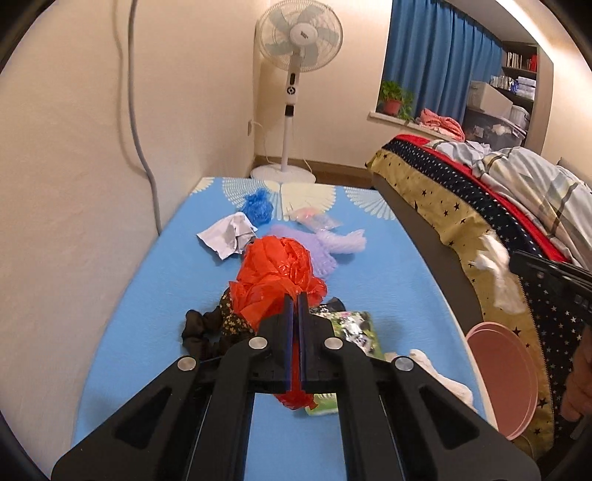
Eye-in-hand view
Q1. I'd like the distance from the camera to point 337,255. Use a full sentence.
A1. Seen from the camera, point 337,255 lies at a depth of 36.3cm.

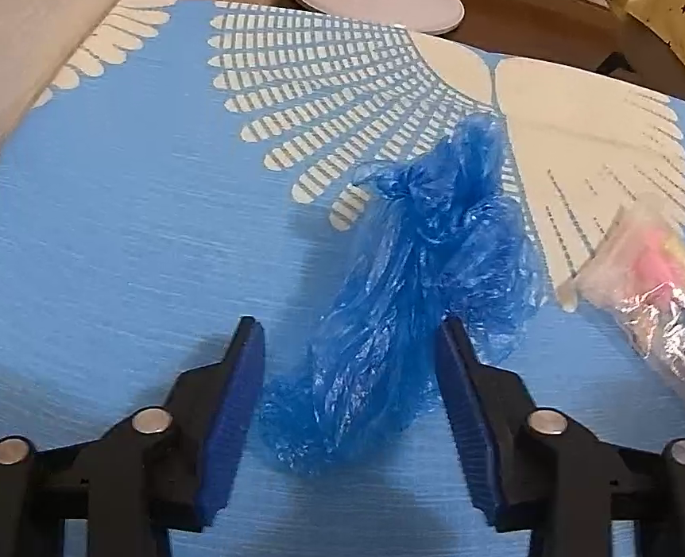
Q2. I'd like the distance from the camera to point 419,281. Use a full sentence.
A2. Seen from the camera, point 419,281 lies at a depth of 12.7cm.

